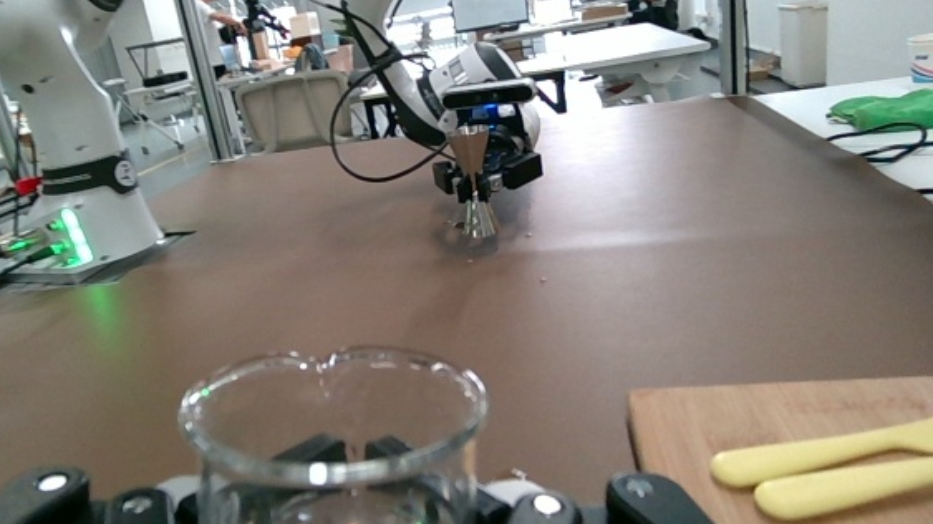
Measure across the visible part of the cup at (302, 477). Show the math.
Physical size ≈ 4.8 cm
Edge pixels: (201, 477), (474, 477)
Size in the image = 474 − 201 = 273 px
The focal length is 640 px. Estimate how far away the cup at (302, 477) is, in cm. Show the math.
Depth = focal length × physical size ÷ size in the image = 640 × 4.8 ÷ 273 = 11.3 cm
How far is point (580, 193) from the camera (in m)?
0.854
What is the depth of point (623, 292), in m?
0.564
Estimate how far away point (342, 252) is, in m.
0.789
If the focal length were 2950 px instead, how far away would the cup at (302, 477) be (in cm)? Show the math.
Depth = focal length × physical size ÷ size in the image = 2950 × 4.8 ÷ 273 = 51.9 cm
